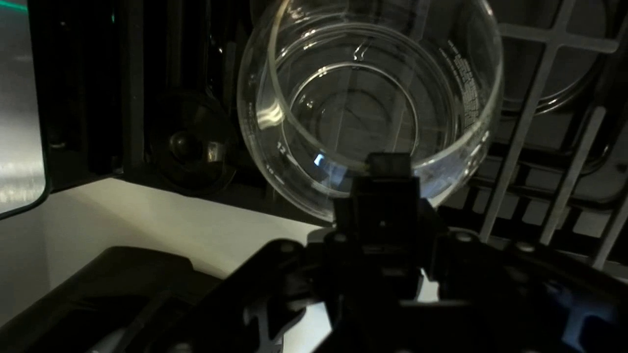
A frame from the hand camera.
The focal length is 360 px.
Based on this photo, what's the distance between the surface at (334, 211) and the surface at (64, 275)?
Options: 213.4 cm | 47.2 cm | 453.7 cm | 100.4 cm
47.2 cm
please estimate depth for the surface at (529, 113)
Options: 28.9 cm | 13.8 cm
28.9 cm
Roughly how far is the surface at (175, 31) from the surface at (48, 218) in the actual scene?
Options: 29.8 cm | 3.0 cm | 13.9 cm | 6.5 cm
29.8 cm
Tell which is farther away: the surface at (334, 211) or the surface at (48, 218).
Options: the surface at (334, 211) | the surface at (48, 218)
the surface at (48, 218)
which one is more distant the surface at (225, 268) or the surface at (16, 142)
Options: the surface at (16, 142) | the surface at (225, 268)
the surface at (225, 268)
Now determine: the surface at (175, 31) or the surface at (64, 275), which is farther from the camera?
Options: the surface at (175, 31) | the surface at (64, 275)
the surface at (64, 275)
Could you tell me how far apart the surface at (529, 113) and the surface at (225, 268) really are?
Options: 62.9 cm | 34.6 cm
34.6 cm
